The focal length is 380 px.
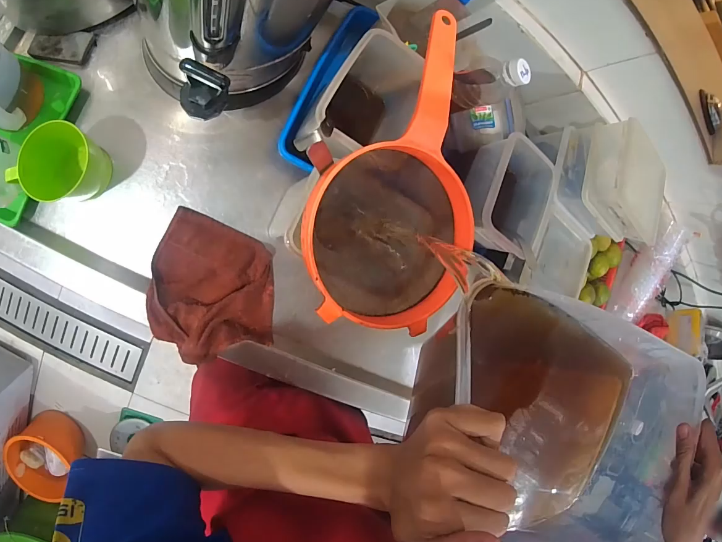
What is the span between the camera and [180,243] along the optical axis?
0.463 m

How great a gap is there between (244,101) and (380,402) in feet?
1.633

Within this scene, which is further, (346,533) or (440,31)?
(440,31)

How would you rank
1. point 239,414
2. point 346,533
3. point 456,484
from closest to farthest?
point 456,484 → point 346,533 → point 239,414

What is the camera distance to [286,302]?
1.746 ft

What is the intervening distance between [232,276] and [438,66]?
36.7 cm

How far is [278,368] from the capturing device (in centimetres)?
53.1

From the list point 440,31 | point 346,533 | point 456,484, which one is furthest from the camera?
point 440,31

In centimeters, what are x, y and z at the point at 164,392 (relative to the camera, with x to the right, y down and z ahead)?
(-78.4, 50.0, 133.5)

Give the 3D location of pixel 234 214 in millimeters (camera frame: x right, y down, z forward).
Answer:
(-170, -78, 492)

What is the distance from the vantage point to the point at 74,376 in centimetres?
116.5

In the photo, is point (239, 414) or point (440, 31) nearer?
point (440, 31)

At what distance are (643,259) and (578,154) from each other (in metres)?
0.371

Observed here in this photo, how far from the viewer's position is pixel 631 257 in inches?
27.74

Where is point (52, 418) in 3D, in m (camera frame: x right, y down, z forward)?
(-1.279, 0.631, 1.116)

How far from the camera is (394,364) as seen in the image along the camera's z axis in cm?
60.3

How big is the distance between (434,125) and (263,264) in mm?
288

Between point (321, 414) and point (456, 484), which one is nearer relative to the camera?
point (456, 484)

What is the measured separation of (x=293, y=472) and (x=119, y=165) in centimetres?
43.7

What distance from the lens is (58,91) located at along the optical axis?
0.364 m

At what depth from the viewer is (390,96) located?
0.479m

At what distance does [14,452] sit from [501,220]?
1.828m

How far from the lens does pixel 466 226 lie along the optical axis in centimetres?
38.7
